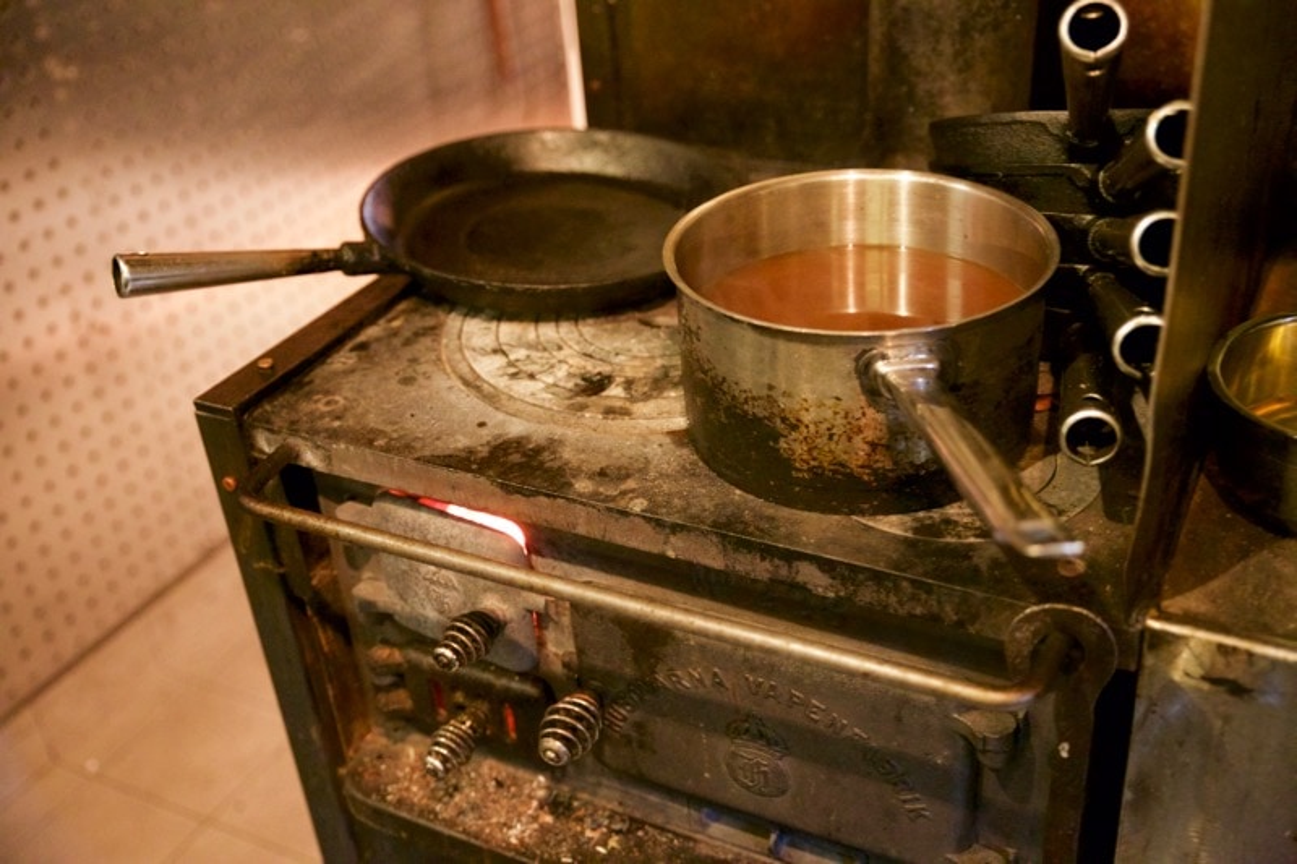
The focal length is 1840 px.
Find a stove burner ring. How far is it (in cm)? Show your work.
Pixel: (574, 367)
Edges: (441, 350), (678, 380)
Size in pixels = √((678 − 441)² + (380 − 350)²) = 239 px
Real size ≈ 16.6 cm
Depth = focal length × real size / size in pixels = 1840 × 16.6 / 239 = 127.8 cm
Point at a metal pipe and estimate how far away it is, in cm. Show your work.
Pixel: (663, 607)
Edges: (235, 490), (1033, 697)
Size in pixels = √((1033 − 235)² + (697 − 490)²) = 824 px
Real size ≈ 47.0 cm
Depth = focal length × real size / size in pixels = 1840 × 47.0 / 824 = 105.0 cm
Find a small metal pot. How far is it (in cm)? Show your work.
Pixel: (868, 378)
Edges: (670, 232), (1082, 547)
Size in pixels = √((1082 − 670)² + (547 − 232)²) = 519 px
Real size ≈ 30.2 cm
Depth = focal length × real size / size in pixels = 1840 × 30.2 / 519 = 107.1 cm
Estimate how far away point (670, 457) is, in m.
1.162
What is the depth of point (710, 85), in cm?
149.3
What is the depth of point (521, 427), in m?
1.207
